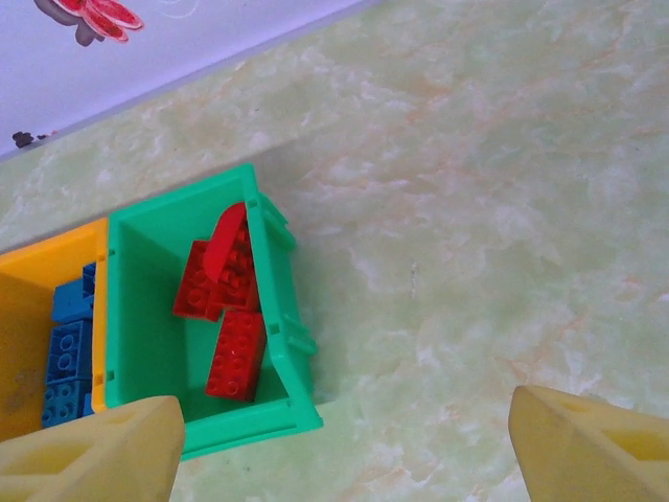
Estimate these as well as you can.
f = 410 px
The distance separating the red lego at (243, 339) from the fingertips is nine inches.
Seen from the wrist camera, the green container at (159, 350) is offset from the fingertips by five inches left.
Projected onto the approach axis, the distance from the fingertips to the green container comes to seven inches.
